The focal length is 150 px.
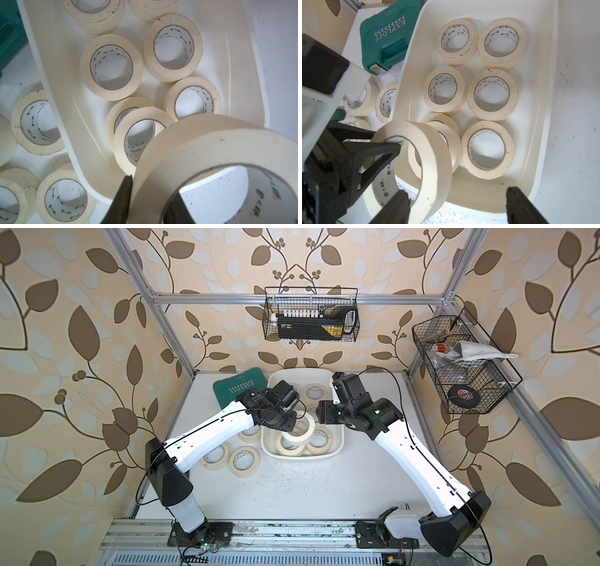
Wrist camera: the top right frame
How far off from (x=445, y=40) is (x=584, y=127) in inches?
15.42

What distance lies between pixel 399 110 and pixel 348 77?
253 millimetres

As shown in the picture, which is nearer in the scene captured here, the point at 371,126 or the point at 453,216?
the point at 453,216

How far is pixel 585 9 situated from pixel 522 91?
0.241 meters

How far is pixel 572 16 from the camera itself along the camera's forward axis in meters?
0.368

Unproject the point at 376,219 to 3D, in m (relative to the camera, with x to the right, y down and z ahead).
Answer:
(-0.034, 0.045, 0.069)

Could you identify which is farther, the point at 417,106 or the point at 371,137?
the point at 417,106

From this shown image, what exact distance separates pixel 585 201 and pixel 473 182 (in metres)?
0.214

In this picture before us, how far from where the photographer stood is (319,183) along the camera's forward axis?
0.125 meters

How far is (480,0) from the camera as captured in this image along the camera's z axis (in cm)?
39.5

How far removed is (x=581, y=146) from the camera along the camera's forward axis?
0.303 metres

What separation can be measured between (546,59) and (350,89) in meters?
0.338

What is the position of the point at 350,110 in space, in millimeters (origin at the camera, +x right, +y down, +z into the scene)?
(-329, -6, 501)

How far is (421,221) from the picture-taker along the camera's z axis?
15.3cm

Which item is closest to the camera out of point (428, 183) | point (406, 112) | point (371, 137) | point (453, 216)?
point (428, 183)

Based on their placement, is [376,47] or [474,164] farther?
[376,47]

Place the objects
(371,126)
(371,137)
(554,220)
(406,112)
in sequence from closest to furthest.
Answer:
(371,137), (554,220), (406,112), (371,126)

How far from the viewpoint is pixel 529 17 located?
377 mm

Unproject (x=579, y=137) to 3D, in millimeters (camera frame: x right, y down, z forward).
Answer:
(265, 48, 309)

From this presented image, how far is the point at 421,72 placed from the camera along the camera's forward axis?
0.434m

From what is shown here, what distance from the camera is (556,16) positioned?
0.942ft

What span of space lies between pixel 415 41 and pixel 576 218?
50.4 cm

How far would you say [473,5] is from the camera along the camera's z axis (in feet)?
1.343
